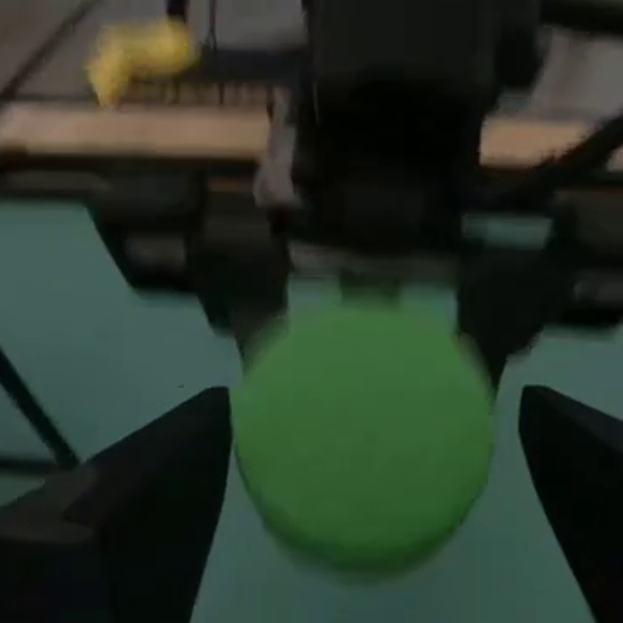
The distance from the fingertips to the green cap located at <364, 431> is 0.020 metres.
